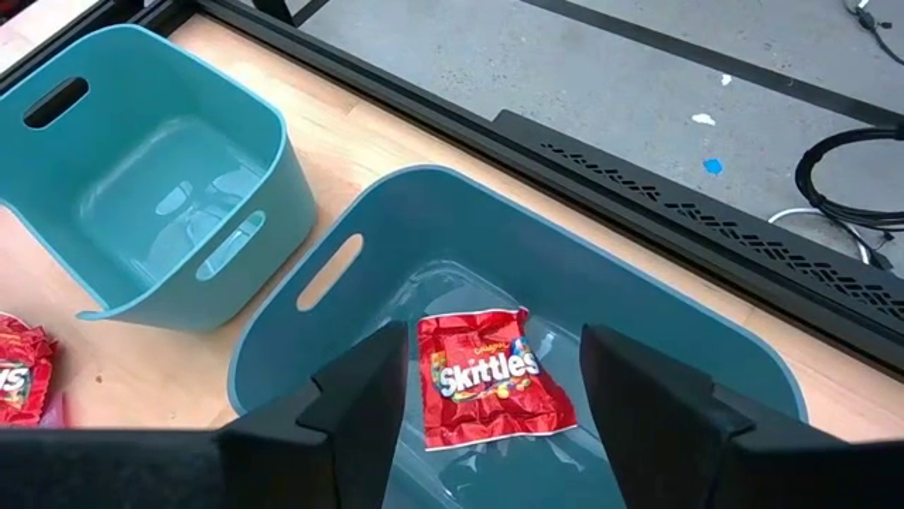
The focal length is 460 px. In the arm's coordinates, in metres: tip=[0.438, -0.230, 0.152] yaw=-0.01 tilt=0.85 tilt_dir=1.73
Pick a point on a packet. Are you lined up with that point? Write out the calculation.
Packet: pixel (495, 398)
Where the gripper would land if it went straight down: (527, 418)
Offset right in the picture ~ -0.016 m
Offset up in the picture ~ 0.010 m
Picture right, in the arm's axes = (cos(yaw), sin(yaw)) = (cos(-0.01), sin(-0.01)) = (1.000, -0.010)
Picture up, in the arm's axes = (-sin(yaw), cos(yaw)) = (0.010, 1.000)
Move = offset right * picture right + offset up * picture up = -0.016 * (1.000, -0.010) + 0.010 * (0.010, 1.000) = (-0.016, 0.010) m
Target = tip + move = (0.438, -0.230) + (-0.016, 0.010) = (0.422, -0.220) m
Distance to move = sqrt((-0.016)**2 + 0.010**2) = 0.019 m
Lined up (within 0.02 m)? 0.019 < 0.02, so yes
